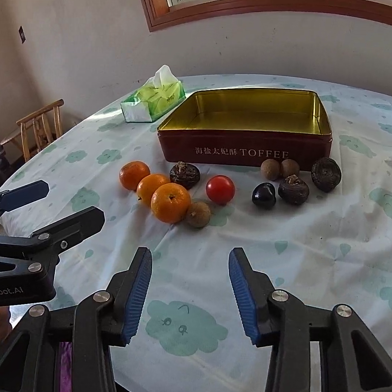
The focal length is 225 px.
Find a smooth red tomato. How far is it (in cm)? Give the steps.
Position in the image: (220, 190)
Edges: (209, 179), (231, 200)
Size in the image = √((231 - 209)² + (200 - 179)²) = 30 px
Actual size ≈ 3.2 cm
Distance from the camera = focal length · actual size / size in the image = 225 · 3.2 / 30 = 24.0 cm
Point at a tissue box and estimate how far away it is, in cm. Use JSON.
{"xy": [154, 101], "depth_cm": 44.5}
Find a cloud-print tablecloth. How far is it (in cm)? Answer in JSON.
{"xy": [355, 240], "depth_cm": 16.7}
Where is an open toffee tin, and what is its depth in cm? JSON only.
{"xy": [245, 146], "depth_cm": 26.7}
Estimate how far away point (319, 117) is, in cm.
31.0
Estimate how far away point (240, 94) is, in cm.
39.0
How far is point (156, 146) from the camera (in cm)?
37.2
